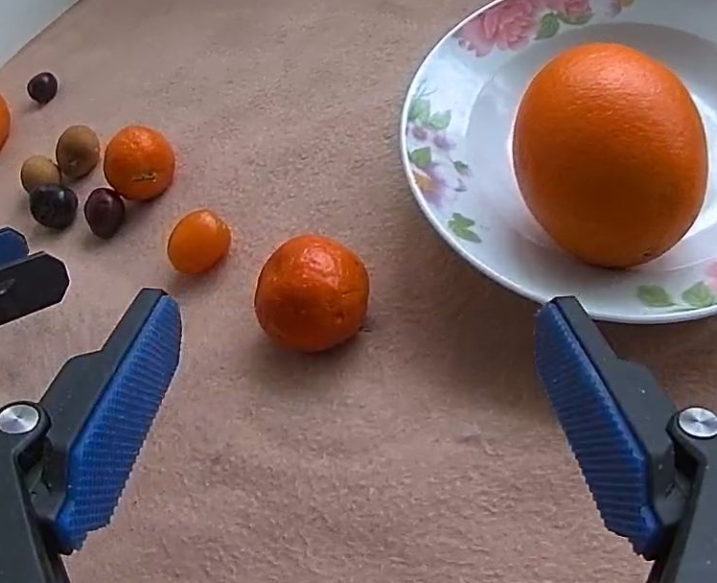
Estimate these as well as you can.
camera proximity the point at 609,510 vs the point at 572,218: point at 609,510
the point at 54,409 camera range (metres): 0.082
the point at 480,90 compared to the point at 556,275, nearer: point at 556,275
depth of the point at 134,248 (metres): 0.269
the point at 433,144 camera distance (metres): 0.216
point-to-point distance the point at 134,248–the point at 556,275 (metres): 0.192
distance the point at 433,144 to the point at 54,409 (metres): 0.171
